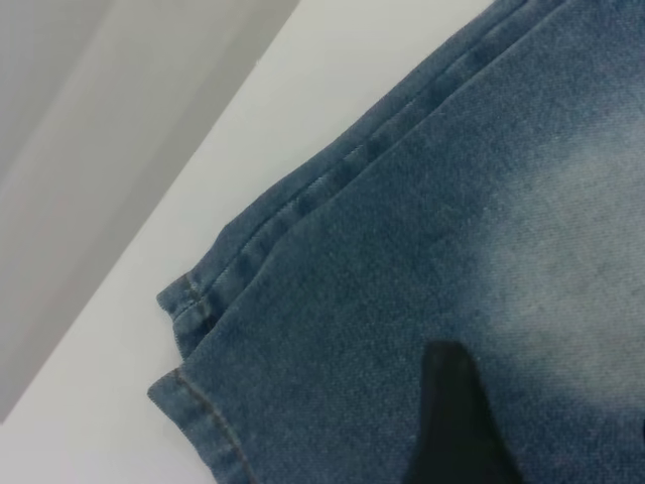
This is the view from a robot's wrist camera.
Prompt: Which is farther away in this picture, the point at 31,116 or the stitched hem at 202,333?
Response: the point at 31,116

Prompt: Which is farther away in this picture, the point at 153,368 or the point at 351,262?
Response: the point at 153,368

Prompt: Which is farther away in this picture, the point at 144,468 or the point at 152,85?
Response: the point at 152,85

